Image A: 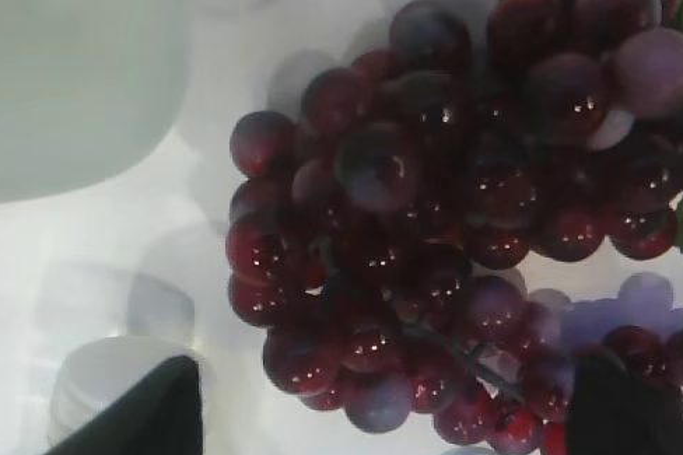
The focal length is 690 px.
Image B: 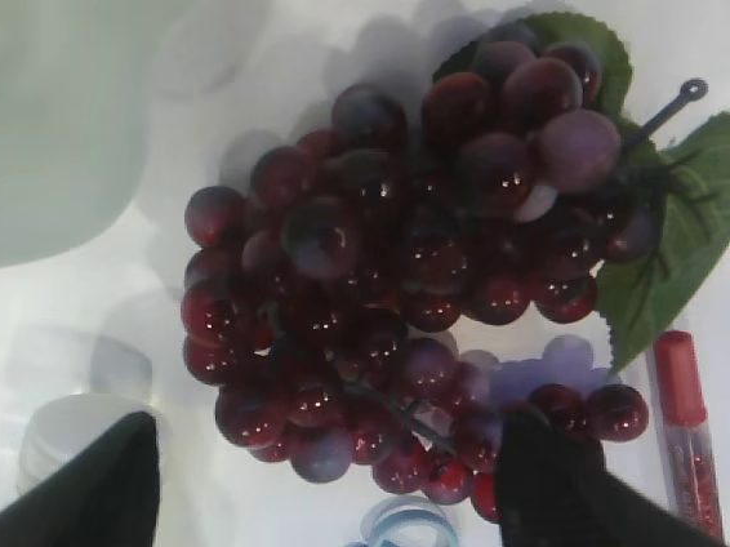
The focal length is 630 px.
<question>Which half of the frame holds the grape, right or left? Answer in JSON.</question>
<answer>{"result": "right"}</answer>
